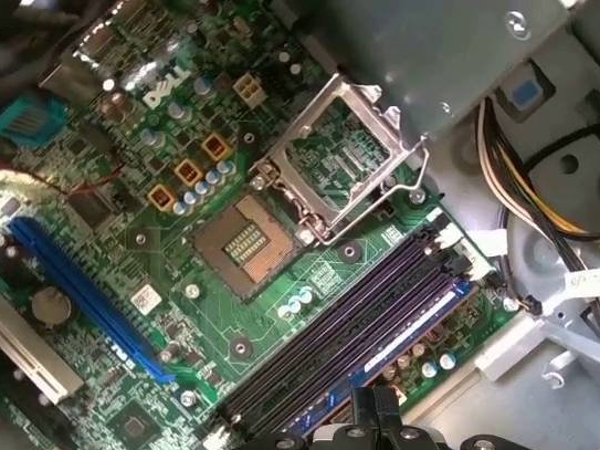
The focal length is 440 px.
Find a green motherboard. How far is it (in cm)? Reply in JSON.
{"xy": [139, 190], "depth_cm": 21.9}
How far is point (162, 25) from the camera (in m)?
0.212
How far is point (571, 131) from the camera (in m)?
0.223
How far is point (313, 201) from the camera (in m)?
0.211
